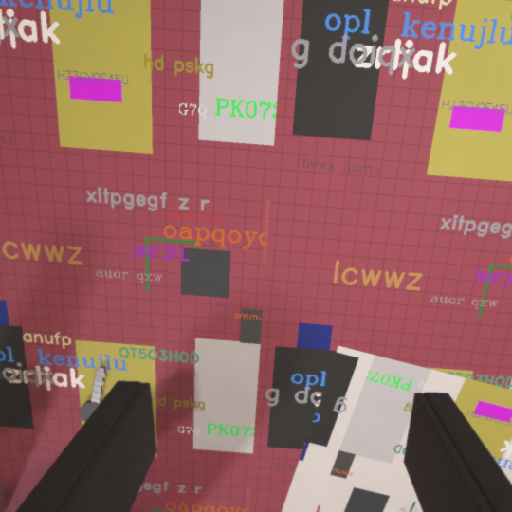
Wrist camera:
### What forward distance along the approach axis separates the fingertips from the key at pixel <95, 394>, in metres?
0.116 m

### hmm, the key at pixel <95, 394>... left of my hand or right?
Left

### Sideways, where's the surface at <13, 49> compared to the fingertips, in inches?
Left: 5.9 in

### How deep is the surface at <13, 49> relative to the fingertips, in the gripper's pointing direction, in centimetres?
12.7 cm

